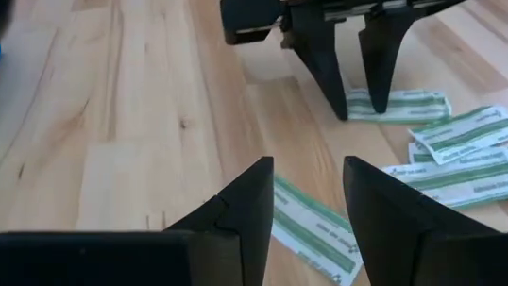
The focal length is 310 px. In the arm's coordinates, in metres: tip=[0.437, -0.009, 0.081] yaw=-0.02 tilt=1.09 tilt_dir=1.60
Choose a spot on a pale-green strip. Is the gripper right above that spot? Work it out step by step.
Pale-green strip: pixel (314, 243)
Going straight down, the gripper lands at: (315, 257)
Error right in the picture ≈ 0.001 m
Error up in the picture ≈ 0.008 m
Picture right, in the arm's axes = (cos(yaw), sin(yaw)) = (cos(-0.02), sin(-0.02)) = (1.000, -0.020)
Picture up, in the arm's axes = (-sin(yaw), cos(yaw)) = (0.020, 1.000)
Move = error right × picture right + error up × picture up = 0.001 × (1.000, -0.020) + 0.008 × (0.020, 1.000) = (0.001, 0.008) m
Target = tip + move = (0.437, -0.009) + (0.001, 0.008) = (0.438, -0.001) m
Distance to move = √(0.001² + 0.008²) = 0.008 m
Lined up (within 0.02 m)? 0.008 < 0.02, so yes
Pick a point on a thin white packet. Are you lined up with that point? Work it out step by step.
Thin white packet: pixel (455, 136)
Going straight down, the gripper lands at: (315, 257)
Error right in the picture ≈ 0.108 m
Error up in the picture ≈ 0.080 m
Picture right, in the arm's axes = (cos(yaw), sin(yaw)) = (cos(-0.02), sin(-0.02)) = (1.000, -0.020)
Picture up, in the arm's axes = (-sin(yaw), cos(yaw)) = (0.020, 1.000)
Move = error right × picture right + error up × picture up = 0.108 × (1.000, -0.020) + 0.080 × (0.020, 1.000) = (0.110, 0.078) m
Target = tip + move = (0.437, -0.009) + (0.110, 0.078) = (0.547, 0.069) m
Distance to move = √(0.110² + 0.078²) = 0.135 m
Lined up (within 0.02 m)? 0.135 ≥ 0.02, so no
